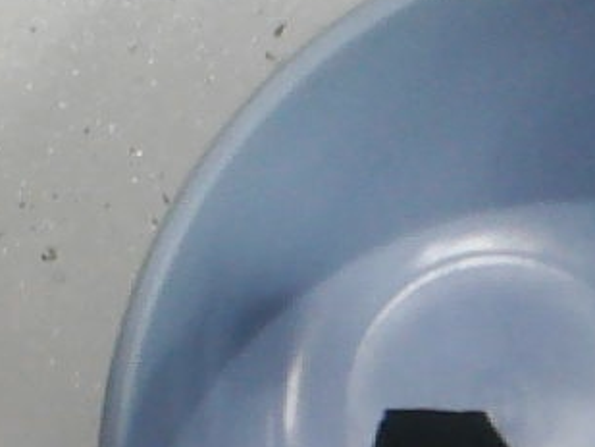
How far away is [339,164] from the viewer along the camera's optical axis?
5.86 inches

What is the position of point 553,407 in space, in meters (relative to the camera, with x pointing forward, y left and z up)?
(0.181, -0.047, -0.034)

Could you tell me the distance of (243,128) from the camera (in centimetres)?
12.1

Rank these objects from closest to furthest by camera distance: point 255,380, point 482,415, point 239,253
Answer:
point 482,415, point 239,253, point 255,380

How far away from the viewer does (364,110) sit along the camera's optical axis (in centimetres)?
14.0

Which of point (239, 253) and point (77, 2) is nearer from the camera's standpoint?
point (239, 253)

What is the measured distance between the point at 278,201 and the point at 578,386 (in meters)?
0.075

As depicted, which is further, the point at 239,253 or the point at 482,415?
the point at 239,253

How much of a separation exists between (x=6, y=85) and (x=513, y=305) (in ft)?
0.335

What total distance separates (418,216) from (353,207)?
0.016 meters

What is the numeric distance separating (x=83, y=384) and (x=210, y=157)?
0.224 ft

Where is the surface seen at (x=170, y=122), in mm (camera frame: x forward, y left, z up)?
(175, 24, 19)

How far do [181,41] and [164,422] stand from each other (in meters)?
0.077

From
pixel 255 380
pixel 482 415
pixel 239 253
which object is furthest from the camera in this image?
pixel 255 380

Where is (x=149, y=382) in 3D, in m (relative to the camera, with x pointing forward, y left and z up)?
(0.123, 0.020, -0.021)

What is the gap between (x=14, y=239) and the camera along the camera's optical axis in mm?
170

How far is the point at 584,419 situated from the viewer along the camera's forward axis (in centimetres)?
18.2

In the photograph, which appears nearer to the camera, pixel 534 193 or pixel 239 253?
pixel 239 253

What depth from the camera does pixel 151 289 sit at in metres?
0.120

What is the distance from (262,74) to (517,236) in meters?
0.056

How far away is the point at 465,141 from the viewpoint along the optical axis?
0.523ft

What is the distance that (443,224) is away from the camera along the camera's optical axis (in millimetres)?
177

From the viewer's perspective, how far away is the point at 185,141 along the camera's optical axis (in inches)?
6.90
